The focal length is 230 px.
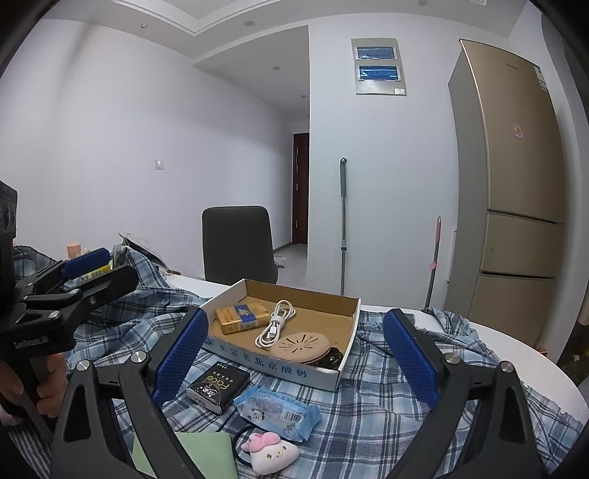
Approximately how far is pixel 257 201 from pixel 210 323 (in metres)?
2.99

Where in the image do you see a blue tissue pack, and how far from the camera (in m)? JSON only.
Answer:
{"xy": [278, 407], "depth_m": 0.174}

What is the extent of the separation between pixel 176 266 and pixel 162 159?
100.4 cm

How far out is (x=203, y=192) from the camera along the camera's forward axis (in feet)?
7.22

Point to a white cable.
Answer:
(276, 328)

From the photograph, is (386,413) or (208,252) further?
(208,252)

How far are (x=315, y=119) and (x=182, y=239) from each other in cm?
160.1

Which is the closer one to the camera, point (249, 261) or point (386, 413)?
point (386, 413)

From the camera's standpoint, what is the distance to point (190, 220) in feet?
6.86

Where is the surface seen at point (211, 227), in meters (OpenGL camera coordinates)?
(-0.413, 0.094, -1.088)

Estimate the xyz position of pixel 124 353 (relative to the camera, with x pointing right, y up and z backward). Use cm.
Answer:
(-25.8, -16.4, -24.4)

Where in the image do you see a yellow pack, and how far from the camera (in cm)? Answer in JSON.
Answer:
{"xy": [241, 315], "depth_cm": 36.5}

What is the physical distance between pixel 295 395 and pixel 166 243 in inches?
78.40

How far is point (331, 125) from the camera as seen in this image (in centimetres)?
129.0

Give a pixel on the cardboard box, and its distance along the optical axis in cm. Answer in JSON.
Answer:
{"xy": [280, 365], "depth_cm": 24.5}

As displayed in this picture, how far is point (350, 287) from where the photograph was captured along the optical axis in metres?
1.44

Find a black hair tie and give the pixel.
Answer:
(239,442)

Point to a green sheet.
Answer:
[195, 453]

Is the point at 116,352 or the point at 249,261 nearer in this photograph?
the point at 116,352

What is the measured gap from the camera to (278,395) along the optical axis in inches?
7.41

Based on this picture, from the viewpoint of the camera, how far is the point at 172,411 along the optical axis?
17.5 centimetres

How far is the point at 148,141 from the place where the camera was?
1.46 meters

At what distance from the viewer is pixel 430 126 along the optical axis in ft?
3.42
